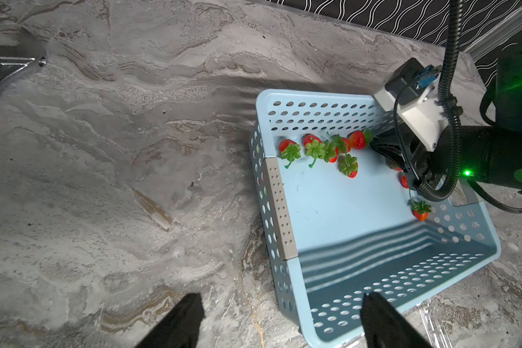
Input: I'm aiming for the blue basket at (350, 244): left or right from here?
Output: right
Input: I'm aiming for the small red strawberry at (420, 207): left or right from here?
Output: right
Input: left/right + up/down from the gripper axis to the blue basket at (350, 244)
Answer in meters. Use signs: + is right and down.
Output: (0.086, 0.124)
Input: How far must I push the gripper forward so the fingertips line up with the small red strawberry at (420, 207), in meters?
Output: 0.241
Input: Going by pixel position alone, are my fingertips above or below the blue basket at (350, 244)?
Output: below
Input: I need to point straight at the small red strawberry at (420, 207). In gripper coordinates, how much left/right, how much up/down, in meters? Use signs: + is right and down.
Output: (0.214, 0.114)
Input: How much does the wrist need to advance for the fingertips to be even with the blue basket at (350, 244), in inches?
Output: 6.8
